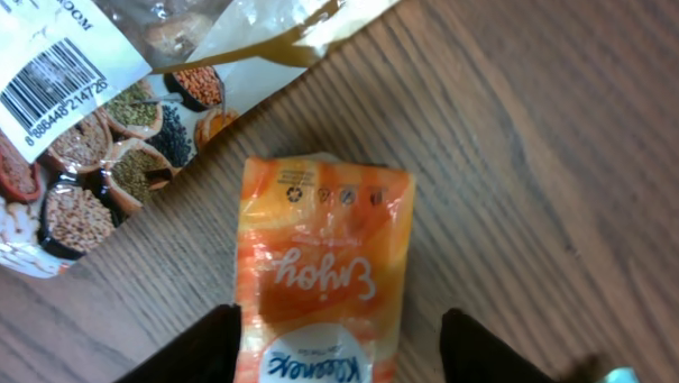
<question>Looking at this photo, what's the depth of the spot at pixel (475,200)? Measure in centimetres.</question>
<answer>Around 13.2 centimetres.</answer>
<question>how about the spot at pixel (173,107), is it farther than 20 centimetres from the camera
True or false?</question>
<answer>false</answer>
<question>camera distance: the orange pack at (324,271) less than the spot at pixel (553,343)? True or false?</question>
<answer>true</answer>
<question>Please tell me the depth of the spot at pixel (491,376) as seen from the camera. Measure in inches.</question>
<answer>The spot at pixel (491,376) sits about 2.5 inches away.</answer>
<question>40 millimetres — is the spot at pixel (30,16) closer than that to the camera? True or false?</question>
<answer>false</answer>
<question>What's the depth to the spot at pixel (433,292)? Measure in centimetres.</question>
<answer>Somewhere near 13.5 centimetres.</answer>
